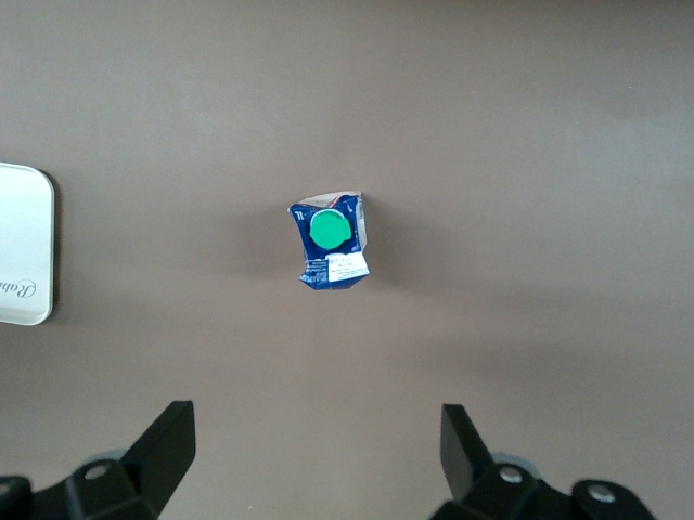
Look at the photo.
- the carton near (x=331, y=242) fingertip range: 20.5 centimetres.
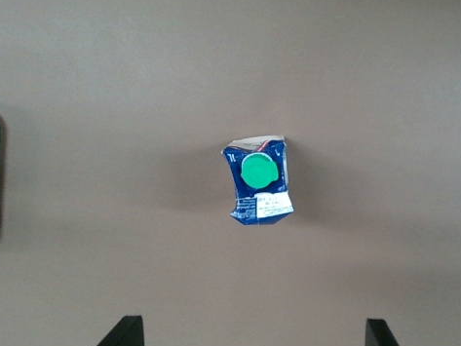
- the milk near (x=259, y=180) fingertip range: 20.2 centimetres.
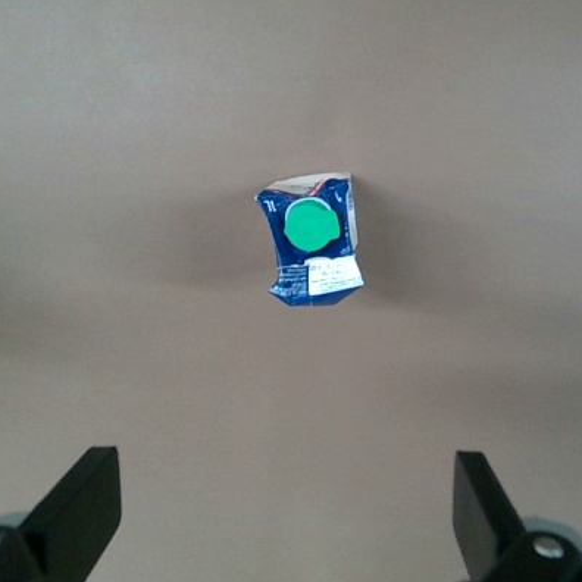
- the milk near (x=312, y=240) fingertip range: 20.5 centimetres.
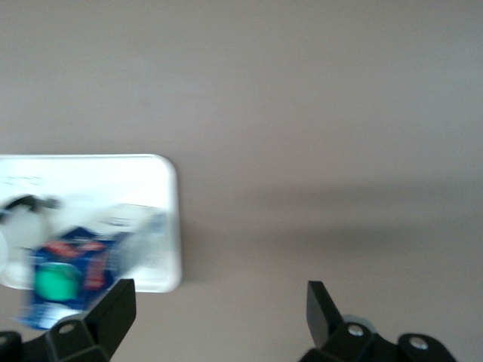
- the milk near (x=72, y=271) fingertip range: 17.4 centimetres.
